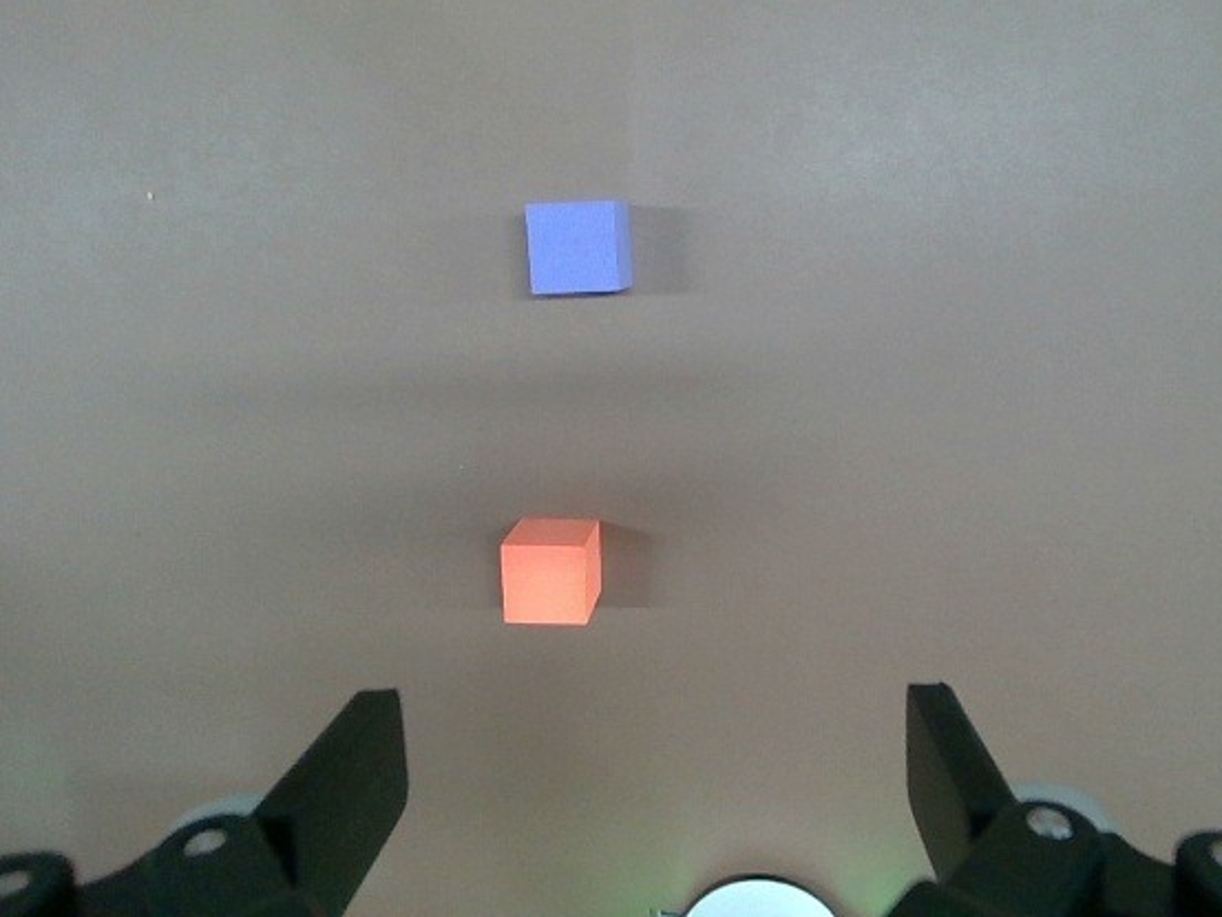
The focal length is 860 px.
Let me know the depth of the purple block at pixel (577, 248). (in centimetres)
57.6
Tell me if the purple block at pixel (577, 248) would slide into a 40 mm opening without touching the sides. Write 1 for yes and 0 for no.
0
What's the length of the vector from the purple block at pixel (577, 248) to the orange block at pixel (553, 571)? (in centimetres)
23.3
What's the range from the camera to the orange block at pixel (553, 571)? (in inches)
24.5
